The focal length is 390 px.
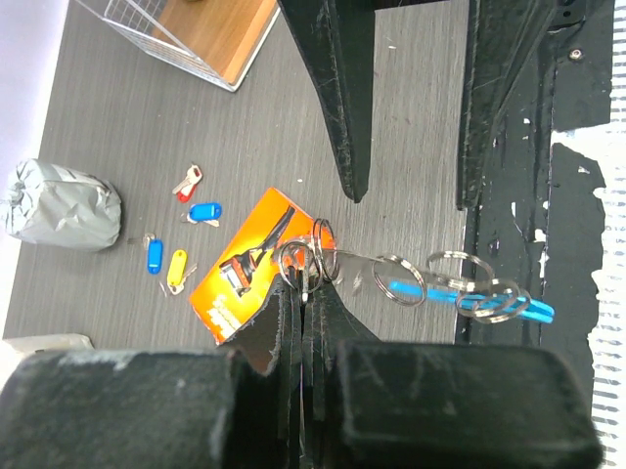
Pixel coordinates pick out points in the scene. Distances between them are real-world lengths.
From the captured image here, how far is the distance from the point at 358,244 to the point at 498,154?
16.8 cm

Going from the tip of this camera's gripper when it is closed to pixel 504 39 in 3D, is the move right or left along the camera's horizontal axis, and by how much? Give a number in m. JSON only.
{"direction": "right", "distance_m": 0.050}

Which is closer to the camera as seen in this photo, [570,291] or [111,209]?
[570,291]

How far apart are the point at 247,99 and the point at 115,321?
1.185 ft

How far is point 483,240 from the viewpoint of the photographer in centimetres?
37.5

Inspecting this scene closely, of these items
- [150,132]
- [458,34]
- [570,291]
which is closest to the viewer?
[570,291]

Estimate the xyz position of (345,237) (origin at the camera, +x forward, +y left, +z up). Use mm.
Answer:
(428, -35, -2)

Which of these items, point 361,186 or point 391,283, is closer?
point 361,186

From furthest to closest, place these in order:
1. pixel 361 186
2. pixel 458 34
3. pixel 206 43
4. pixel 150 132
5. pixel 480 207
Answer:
pixel 150 132, pixel 206 43, pixel 458 34, pixel 480 207, pixel 361 186

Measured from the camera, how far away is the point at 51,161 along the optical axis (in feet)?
2.104

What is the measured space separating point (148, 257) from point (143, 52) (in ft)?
1.067

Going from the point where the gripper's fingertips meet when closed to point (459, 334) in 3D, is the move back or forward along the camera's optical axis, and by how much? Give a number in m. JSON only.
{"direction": "forward", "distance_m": 0.224}

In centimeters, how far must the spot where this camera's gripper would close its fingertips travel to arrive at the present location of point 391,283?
26.8

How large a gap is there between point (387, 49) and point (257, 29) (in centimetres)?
17.8

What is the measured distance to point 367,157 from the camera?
14.4 centimetres

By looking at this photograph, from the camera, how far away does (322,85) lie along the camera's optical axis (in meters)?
0.118

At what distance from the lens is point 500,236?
1.211ft

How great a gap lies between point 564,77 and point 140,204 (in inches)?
21.10

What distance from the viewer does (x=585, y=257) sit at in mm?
339

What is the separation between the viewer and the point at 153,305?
51.9cm

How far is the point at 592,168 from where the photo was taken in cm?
34.6

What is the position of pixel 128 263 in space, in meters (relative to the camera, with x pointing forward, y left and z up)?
(0.546, 0.265, -0.038)

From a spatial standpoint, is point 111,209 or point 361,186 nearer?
point 361,186

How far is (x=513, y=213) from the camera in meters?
0.368

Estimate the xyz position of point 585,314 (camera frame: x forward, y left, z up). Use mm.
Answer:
(333, -238, -68)

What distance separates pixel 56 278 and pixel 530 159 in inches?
26.48

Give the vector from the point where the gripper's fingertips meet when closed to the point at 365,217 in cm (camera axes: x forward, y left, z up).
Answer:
(27.4, -6.0, 3.9)
